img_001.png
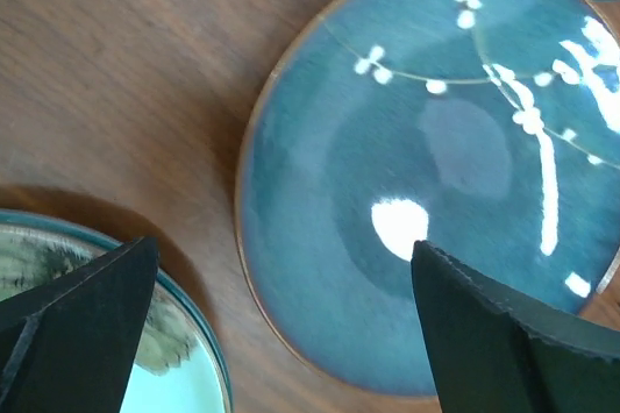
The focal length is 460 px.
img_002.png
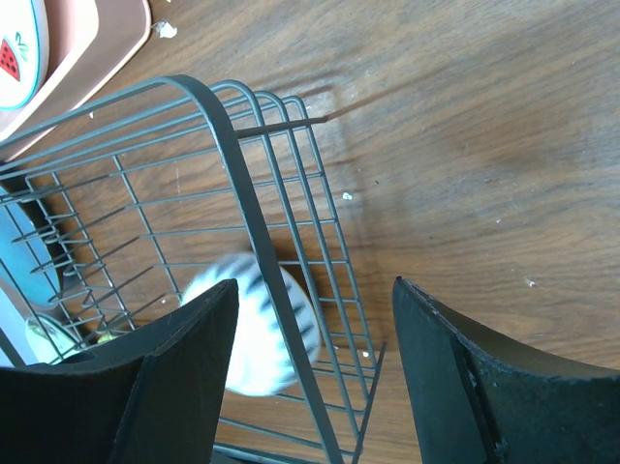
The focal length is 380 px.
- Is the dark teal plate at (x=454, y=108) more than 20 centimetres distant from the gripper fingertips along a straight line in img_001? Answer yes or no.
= no
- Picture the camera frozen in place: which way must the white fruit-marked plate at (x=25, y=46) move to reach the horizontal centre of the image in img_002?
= right
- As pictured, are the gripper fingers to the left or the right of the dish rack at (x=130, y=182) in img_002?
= right
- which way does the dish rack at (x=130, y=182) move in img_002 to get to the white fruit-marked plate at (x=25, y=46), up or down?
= up
